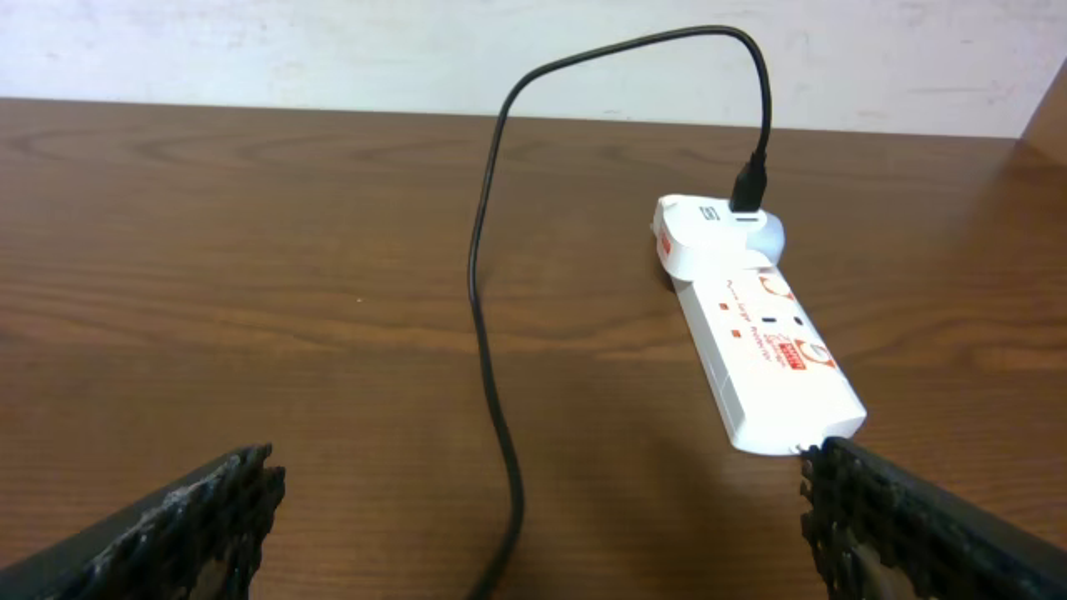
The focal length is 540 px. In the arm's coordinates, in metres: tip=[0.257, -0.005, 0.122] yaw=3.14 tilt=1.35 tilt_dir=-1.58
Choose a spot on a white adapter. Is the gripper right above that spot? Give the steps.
White adapter: pixel (787, 400)
Spot straight below the gripper: below the image
Gap right in the image: about 0.125 m
Gap up in the image: about 0.118 m
Image right, in the arm's axes = (cos(yaw), sin(yaw)) = (cos(3.14), sin(3.14)) = (-1.000, 0.002)
Image up, in the arm's axes = (-sin(yaw), cos(yaw)) = (-0.002, -1.000)
Move = gap right * image right + gap up * image up = 0.125 * (-1.000, 0.002) + 0.118 * (-0.002, -1.000) = (-0.125, -0.118) m
Target = tip + move = (0.257, -0.005) + (-0.125, -0.118) = (0.132, -0.123) m
Length of the move = sqrt((-0.125)^2 + (-0.118)^2) = 0.172 m
Lined up (within 0.02 m)? 0.172 >= 0.02, so no
